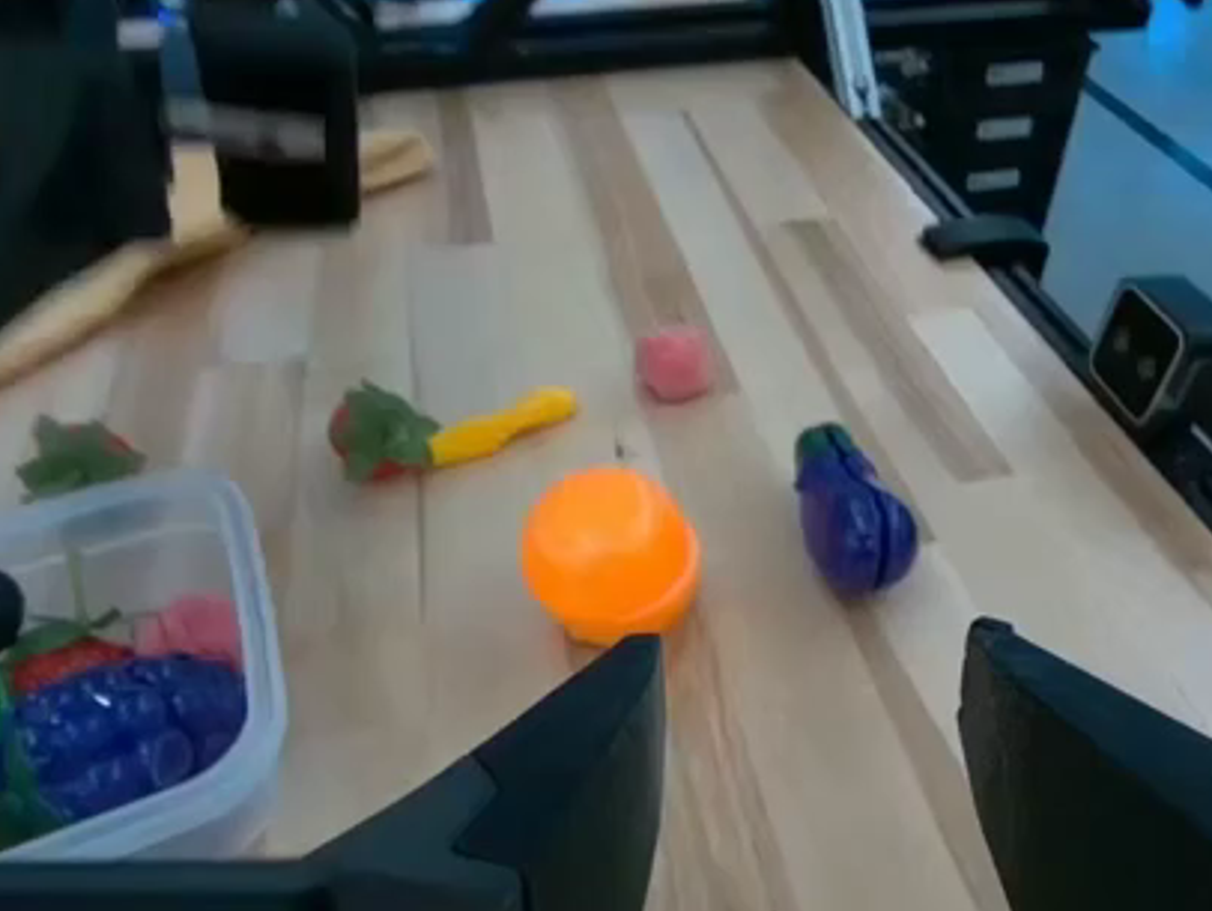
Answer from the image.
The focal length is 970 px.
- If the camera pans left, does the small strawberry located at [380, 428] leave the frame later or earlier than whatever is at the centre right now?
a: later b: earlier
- a
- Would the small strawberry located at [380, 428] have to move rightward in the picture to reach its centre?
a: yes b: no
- a
